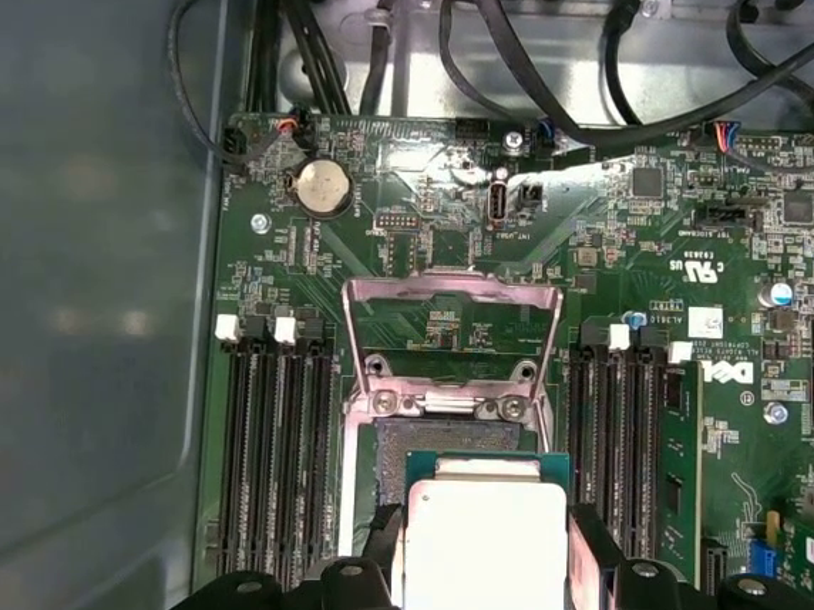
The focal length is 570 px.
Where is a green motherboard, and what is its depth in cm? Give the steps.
Location: (672, 242)
Edges: (211, 351), (813, 351)
Size in the image = 813 - 211 = 602 px
Actual size: about 22.4 cm
Depth = focal length * actual size / size in the image = 570 * 22.4 / 602 = 21.2 cm
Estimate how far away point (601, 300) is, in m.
0.21
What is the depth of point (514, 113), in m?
0.23
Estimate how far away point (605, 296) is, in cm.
21.2
